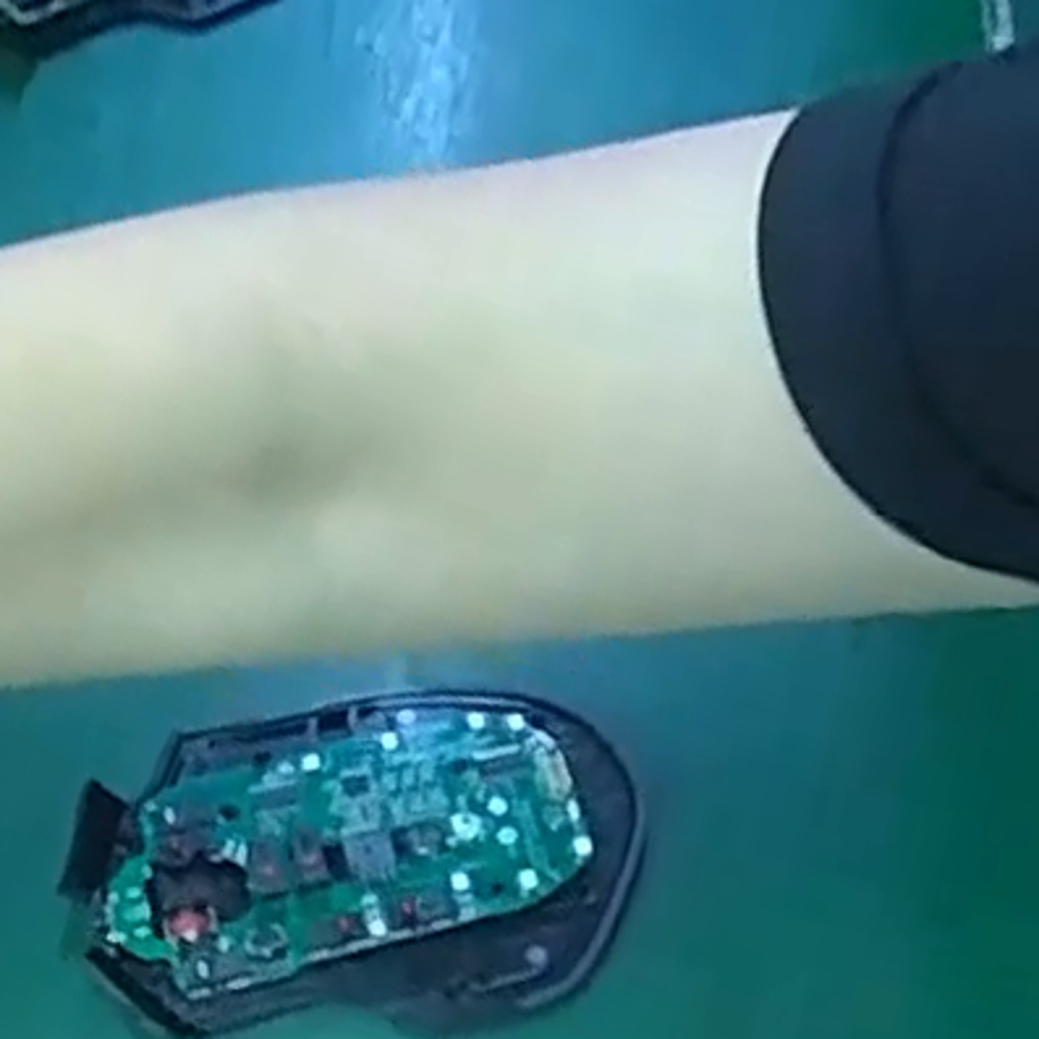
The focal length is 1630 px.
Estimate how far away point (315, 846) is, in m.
0.329
